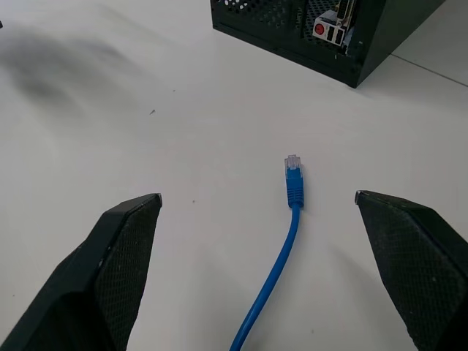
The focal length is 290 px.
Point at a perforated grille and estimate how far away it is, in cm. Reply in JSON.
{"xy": [121, 281], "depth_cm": 6.7}
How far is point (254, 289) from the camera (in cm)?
15.2
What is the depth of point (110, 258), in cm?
6.3
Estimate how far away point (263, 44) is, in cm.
30.9
